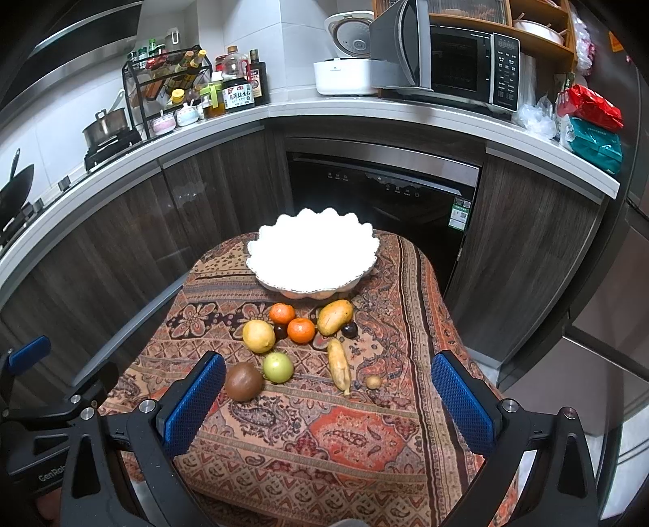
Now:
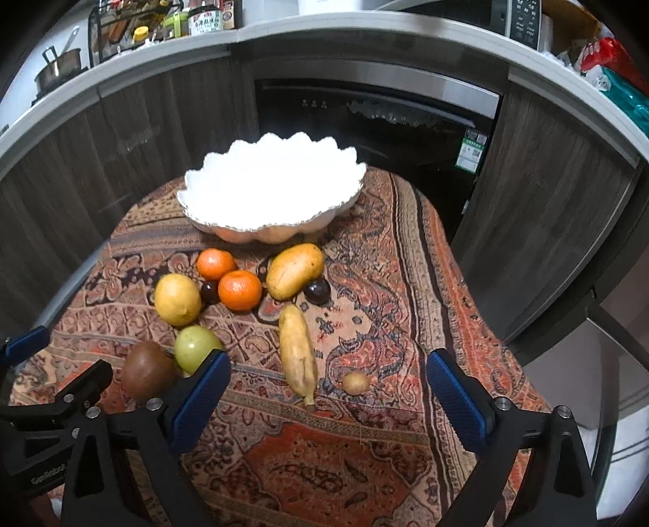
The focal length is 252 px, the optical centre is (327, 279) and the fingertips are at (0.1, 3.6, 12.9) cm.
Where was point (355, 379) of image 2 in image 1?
[373, 380]
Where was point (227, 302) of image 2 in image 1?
[293, 338]
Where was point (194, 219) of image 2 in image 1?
[265, 283]
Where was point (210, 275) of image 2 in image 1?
[280, 320]
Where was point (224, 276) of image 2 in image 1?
[291, 321]
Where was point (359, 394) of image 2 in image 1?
[376, 388]
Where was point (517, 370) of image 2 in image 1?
[479, 376]
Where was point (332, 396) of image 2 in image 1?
[360, 390]
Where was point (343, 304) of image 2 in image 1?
[366, 337]
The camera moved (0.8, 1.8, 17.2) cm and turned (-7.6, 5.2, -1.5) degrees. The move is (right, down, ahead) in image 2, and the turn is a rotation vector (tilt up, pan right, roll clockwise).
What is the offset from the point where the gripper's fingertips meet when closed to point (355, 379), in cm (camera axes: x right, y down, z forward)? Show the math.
Match in image 1: (373, 380)
Lens distortion: too large to triangulate
Depth by eye ≈ 20.2 cm
Right of the camera ≈ 2.4 cm
Down from the camera ≈ 8.6 cm
From the fingertips = (right, down, depth) − fingertips = (2.4, 8.6, 20.2) − (0.1, 3.6, 12.9) = (2.3, 5.0, 7.3) cm
Between the fingers? no
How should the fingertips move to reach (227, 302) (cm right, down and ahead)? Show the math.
Match in image 1: (293, 338)
Lens distortion: too large to triangulate
Depth by eye ≈ 24.6 cm
Right of the camera ≈ -10.4 cm
Down from the camera ≈ 2.4 cm
From the fingertips = (right, down, depth) − fingertips = (-10.4, 2.4, 24.6) − (0.1, 3.6, 12.9) = (-10.5, -1.2, 11.7) cm
Between the fingers? no
